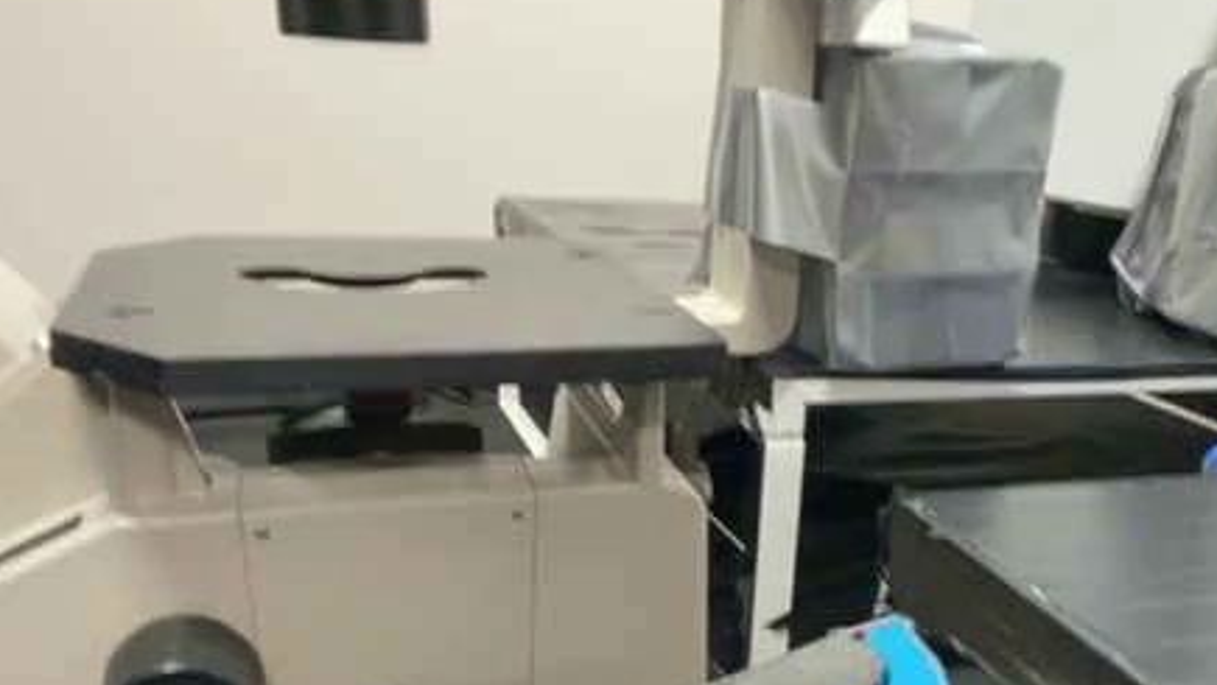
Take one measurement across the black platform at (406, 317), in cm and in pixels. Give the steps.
Physical size ≈ 18.2 cm
Opposite edges: (60, 317), (689, 317)
Size in the image = 689 - 60 = 629 px
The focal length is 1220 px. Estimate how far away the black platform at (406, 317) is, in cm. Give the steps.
Depth = focal length * physical size / size in the image = 1220 * 18.2 / 629 = 35.3 cm
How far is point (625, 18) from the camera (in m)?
1.138
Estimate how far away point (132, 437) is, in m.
0.367
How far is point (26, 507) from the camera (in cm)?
36.9
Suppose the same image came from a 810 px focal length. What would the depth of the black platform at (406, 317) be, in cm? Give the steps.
Depth = focal length * physical size / size in the image = 810 * 18.2 / 629 = 23.4 cm
